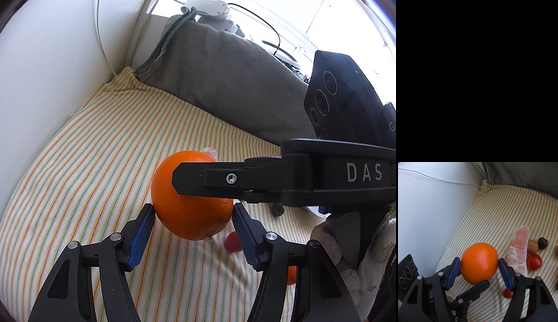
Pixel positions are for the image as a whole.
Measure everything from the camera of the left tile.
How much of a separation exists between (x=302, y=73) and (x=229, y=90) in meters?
0.32

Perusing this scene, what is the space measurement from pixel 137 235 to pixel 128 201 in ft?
0.27

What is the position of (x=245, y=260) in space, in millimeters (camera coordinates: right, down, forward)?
(56, 115, 149)

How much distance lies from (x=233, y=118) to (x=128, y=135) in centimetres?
24.1

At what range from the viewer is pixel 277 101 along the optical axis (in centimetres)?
29.8

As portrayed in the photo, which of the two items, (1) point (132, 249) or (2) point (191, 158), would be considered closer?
(1) point (132, 249)

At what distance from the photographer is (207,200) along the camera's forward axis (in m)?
0.10

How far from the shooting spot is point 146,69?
26.0cm

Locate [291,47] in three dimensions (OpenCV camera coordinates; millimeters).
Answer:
(664, -807, 738)

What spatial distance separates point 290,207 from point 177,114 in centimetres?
28.2

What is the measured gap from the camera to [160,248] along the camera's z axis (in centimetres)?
12.7

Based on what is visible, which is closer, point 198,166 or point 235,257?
point 198,166

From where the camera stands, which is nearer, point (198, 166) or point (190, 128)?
point (198, 166)

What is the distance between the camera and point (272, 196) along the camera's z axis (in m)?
0.06

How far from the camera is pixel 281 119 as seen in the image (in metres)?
0.33

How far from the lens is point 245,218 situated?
91 millimetres

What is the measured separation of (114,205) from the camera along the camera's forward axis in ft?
0.44
